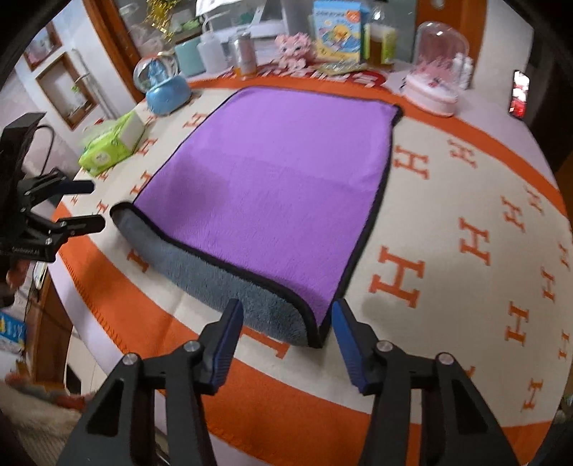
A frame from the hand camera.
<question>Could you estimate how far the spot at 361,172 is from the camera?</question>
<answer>Somewhere near 21 centimeters.</answer>
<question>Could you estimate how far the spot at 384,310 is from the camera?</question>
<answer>Somewhere near 16 centimeters.</answer>
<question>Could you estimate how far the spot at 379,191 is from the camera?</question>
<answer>Somewhere near 20 centimeters.</answer>
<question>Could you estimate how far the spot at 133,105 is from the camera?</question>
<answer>Somewhere near 95 centimeters.</answer>
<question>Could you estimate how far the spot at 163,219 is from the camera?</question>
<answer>Somewhere near 23 centimeters.</answer>
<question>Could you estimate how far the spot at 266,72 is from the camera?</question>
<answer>Somewhere near 37 centimeters.</answer>
